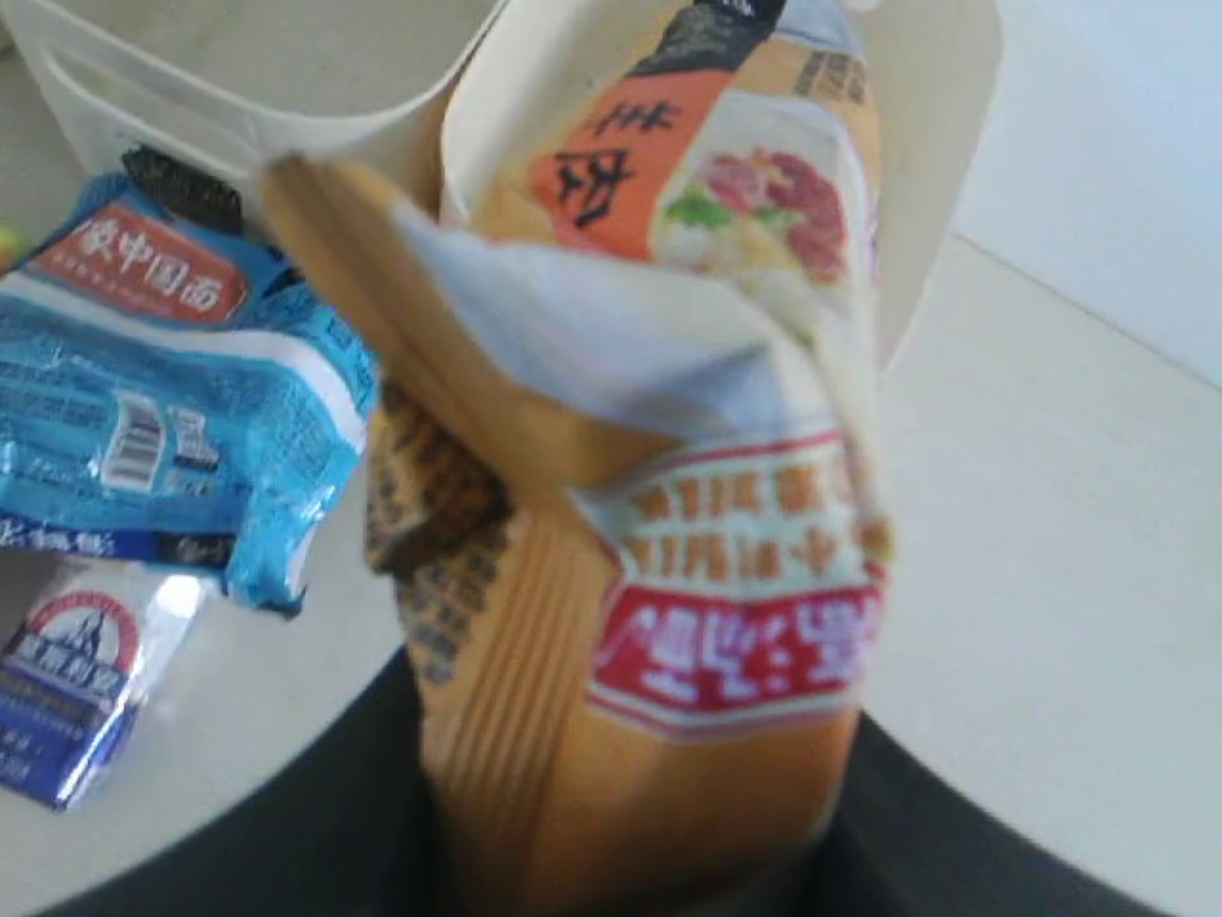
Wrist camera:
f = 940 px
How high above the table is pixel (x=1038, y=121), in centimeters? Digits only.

8.6

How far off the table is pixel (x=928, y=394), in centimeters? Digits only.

0.0

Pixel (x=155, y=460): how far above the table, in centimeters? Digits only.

9.6

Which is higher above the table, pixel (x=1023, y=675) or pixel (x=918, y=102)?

pixel (x=918, y=102)

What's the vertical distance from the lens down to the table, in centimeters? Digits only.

40.9

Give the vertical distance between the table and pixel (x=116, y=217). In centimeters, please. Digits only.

7.7

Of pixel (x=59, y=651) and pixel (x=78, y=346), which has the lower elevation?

pixel (x=59, y=651)

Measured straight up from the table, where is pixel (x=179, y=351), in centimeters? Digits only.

9.9

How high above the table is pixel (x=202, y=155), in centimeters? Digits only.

9.2

